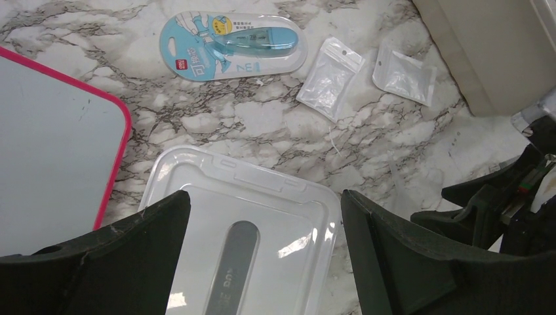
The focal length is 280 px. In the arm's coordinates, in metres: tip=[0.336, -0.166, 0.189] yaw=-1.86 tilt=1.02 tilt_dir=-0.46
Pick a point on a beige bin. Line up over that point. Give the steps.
Beige bin: at (493, 34)
Going straight down, the gripper lands at: (232, 197)
Gap right in the picture ≈ 0.286 m
Gap up in the picture ≈ 0.186 m
Picture right, in the arm's axes = (cos(yaw), sin(yaw)) = (cos(-1.86), sin(-1.86)) = (-0.285, -0.958)
Picture up, in the arm's axes = (-sin(yaw), cos(yaw)) = (0.958, -0.285)
Move = gap right × picture right + gap up × picture up = 0.286 × (-0.285, -0.958) + 0.186 × (0.958, -0.285) = (0.097, -0.327) m
New position = tip + move = (0.336, -0.166) + (0.097, -0.327) = (0.433, -0.493) m
Distance to move = √(0.097² + (-0.327)²) = 0.341 m
Lined up to begin with (within 0.02 m)? 0.341 ≥ 0.02, so no
